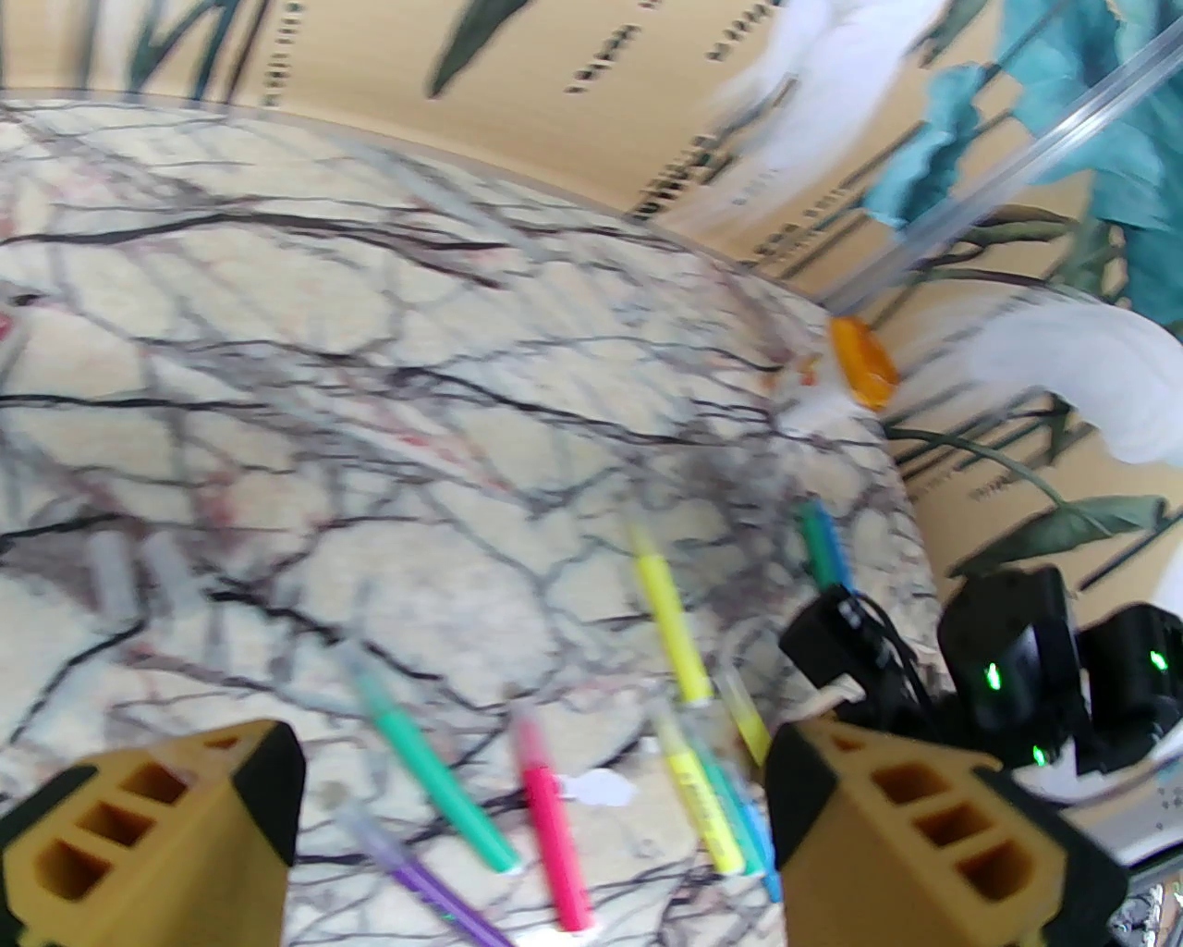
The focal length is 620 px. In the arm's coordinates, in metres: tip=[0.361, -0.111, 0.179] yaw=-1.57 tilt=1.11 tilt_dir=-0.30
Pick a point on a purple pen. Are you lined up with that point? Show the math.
Purple pen: pixel (388, 853)
Where the gripper would land if it went straight down: (292, 759)
Error right in the image ≈ 0.040 m
Error up in the image ≈ -0.037 m
Image right, in the arm's axes = (cos(yaw), sin(yaw)) = (cos(-1.57), sin(-1.57)) = (0.001, -1.000)
Image up, in the arm's axes = (-sin(yaw), cos(yaw)) = (1.000, 0.001)
Move = error right × image right + error up × image up = 0.040 × (0.001, -1.000) + (-0.037) × (1.000, 0.001) = (-0.037, -0.040) m
Goal = tip + move = (0.361, -0.111) + (-0.037, -0.040) = (0.324, -0.151) m
Length of the move = √((-0.037)² + (-0.040)²) = 0.054 m
Lined up (within 0.02 m)? 0.054 ≥ 0.02, so no
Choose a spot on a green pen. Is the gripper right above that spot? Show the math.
Green pen: pixel (392, 721)
Where the gripper would land if it went straight down: (292, 759)
Error right in the image ≈ 0.040 m
Error up in the image ≈ 0.022 m
Image right, in the arm's axes = (cos(yaw), sin(yaw)) = (cos(-1.57), sin(-1.57)) = (0.001, -1.000)
Image up, in the arm's axes = (-sin(yaw), cos(yaw)) = (1.000, 0.001)
Move = error right × image right + error up × image up = 0.040 × (0.001, -1.000) + 0.022 × (1.000, 0.001) = (0.022, -0.040) m
Goal = tip + move = (0.361, -0.111) + (0.022, -0.040) = (0.383, -0.151) m
Length of the move = √(0.022² + (-0.040)²) = 0.046 m
Lined up (within 0.02 m)? 0.046 ≥ 0.02, so no
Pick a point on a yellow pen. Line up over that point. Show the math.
Yellow pen: pixel (696, 793)
Where the gripper would land if it went straight down: (292, 759)
Error right in the image ≈ 0.222 m
Error up in the image ≈ -0.016 m
Image right, in the arm's axes = (cos(yaw), sin(yaw)) = (cos(-1.57), sin(-1.57)) = (0.001, -1.000)
Image up, in the arm's axes = (-sin(yaw), cos(yaw)) = (1.000, 0.001)
Move = error right × image right + error up × image up = 0.222 × (0.001, -1.000) + (-0.016) × (1.000, 0.001) = (-0.016, -0.222) m
Goal = tip + move = (0.361, -0.111) + (-0.016, -0.222) = (0.345, -0.333) m
Length of the move = √((-0.016)² + (-0.222)²) = 0.223 m
Lined up already (within 0.02 m)? 0.223 ≥ 0.02, so no
